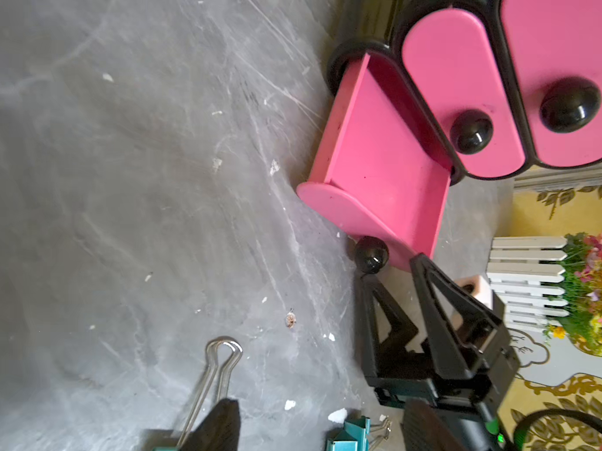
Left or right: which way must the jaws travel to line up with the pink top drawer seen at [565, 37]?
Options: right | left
right
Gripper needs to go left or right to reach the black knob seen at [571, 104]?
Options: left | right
right
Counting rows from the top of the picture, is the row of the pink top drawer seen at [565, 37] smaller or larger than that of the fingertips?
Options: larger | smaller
smaller
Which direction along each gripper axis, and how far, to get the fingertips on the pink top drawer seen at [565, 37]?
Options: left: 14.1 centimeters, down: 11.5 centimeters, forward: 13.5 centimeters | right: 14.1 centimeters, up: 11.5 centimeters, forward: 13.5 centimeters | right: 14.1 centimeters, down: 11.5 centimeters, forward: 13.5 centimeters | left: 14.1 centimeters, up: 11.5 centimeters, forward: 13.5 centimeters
right: 14.1 centimeters, up: 11.5 centimeters, forward: 13.5 centimeters
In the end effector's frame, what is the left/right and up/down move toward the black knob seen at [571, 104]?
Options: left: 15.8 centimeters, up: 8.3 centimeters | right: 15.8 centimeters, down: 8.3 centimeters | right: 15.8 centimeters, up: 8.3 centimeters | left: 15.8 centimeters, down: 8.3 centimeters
right: 15.8 centimeters, up: 8.3 centimeters
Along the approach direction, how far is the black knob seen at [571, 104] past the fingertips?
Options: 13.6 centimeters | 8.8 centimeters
13.6 centimeters
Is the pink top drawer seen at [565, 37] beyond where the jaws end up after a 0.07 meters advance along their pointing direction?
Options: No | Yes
Yes
